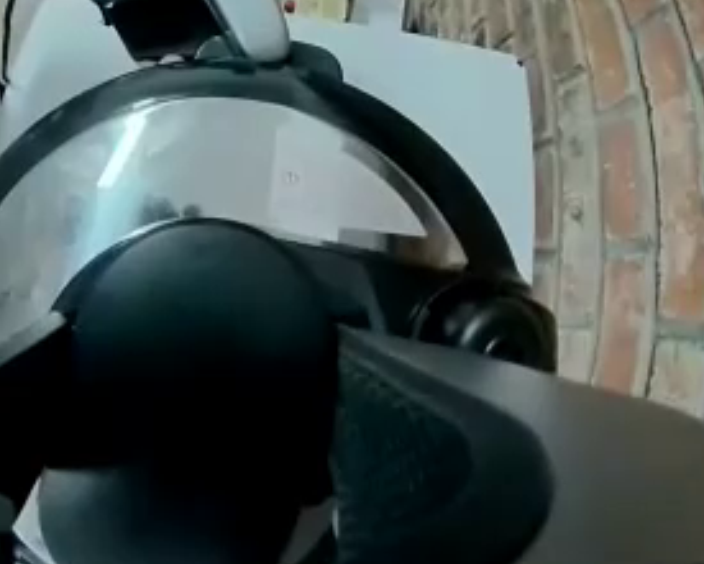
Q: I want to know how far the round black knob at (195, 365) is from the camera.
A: approximately 9.6 cm
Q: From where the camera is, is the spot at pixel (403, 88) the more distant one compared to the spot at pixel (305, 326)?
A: yes
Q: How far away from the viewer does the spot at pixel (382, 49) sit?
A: approximately 38.1 cm
